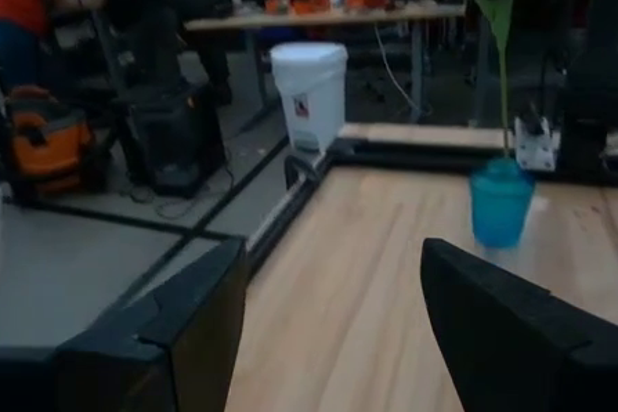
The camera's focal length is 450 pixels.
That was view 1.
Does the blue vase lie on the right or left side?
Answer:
right
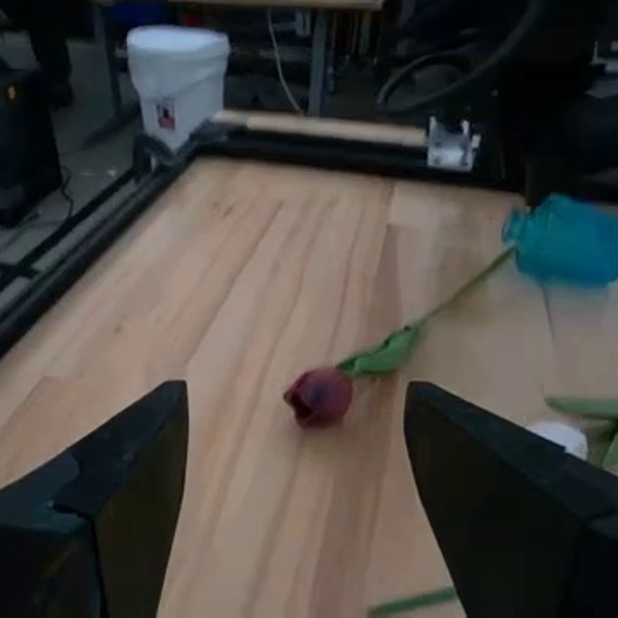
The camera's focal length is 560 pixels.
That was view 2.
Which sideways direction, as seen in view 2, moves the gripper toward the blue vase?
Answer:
right
